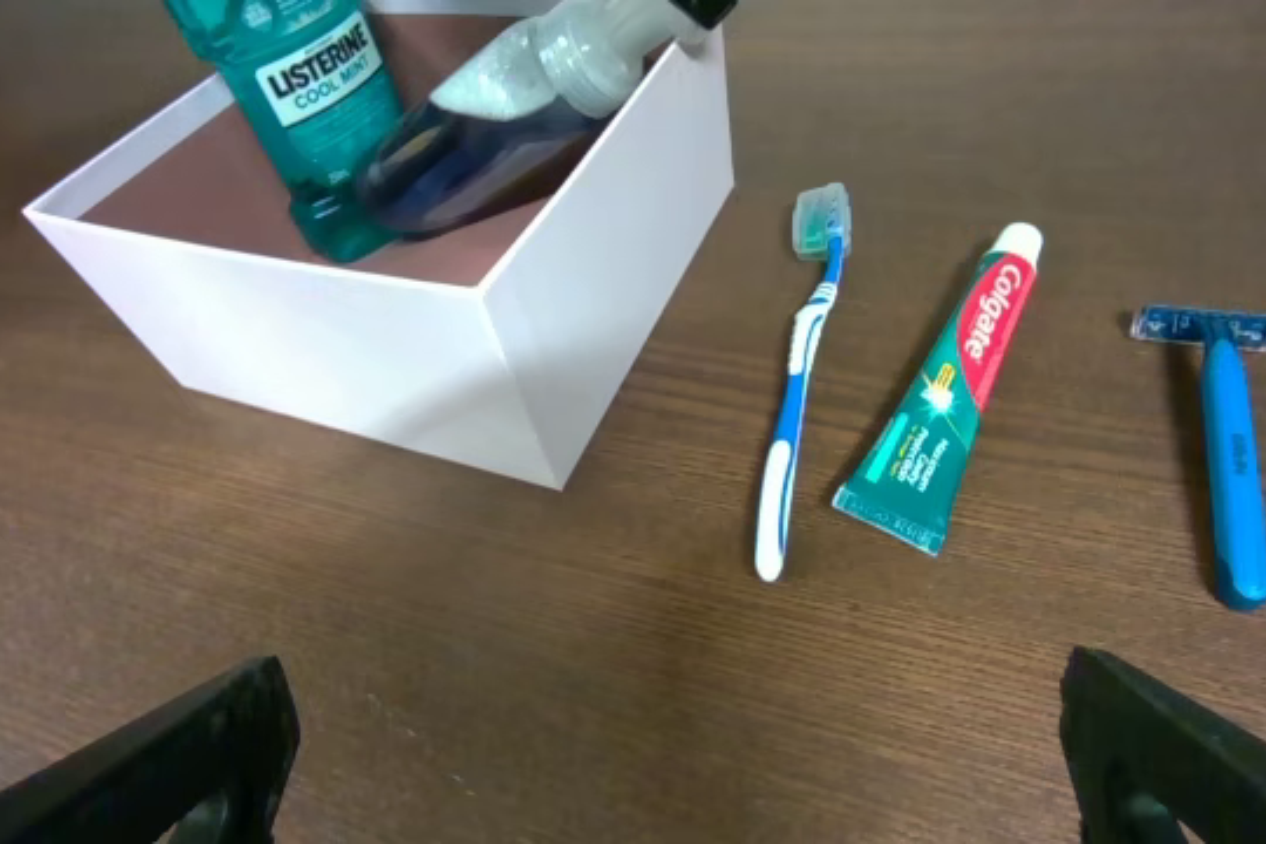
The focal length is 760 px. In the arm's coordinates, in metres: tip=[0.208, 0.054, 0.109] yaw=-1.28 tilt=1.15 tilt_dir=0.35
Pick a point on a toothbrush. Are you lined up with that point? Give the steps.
Toothbrush: pixel (824, 214)
Going straight down, the gripper lands: below the picture
Error right in the picture: about 0.056 m
Error up in the picture: about 0.244 m
Picture right, in the arm's axes = (cos(yaw), sin(yaw)) = (cos(-1.28), sin(-1.28)) = (0.287, -0.958)
Picture up, in the arm's axes = (-sin(yaw), cos(yaw)) = (0.958, 0.287)
Move = error right * picture right + error up * picture up = 0.056 * (0.287, -0.958) + 0.244 * (0.958, 0.287) = (0.250, 0.016) m
New position = tip + move = (0.208, 0.054) + (0.250, 0.016) = (0.458, 0.070) m
Distance to move = sqrt(0.250^2 + 0.016^2) = 0.251 m
Lined up (within 0.02 m)? 0.251 >= 0.02, so no
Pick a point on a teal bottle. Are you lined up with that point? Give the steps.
Teal bottle: pixel (294, 50)
Going straight down, the gripper lands: below the picture
Error right in the picture: about -0.155 m
Error up in the picture: about 0.280 m
Picture right, in the arm's axes = (cos(yaw), sin(yaw)) = (cos(-1.28), sin(-1.28)) = (0.287, -0.958)
Picture up, in the arm's axes = (-sin(yaw), cos(yaw)) = (0.958, 0.287)
Move = error right * picture right + error up * picture up = -0.155 * (0.287, -0.958) + 0.280 * (0.958, 0.287) = (0.224, 0.229) m
New position = tip + move = (0.208, 0.054) + (0.224, 0.229) = (0.432, 0.283) m
Distance to move = sqrt(0.224^2 + 0.229^2) = 0.320 m
Lined up (within 0.02 m)? 0.320 >= 0.02, so no
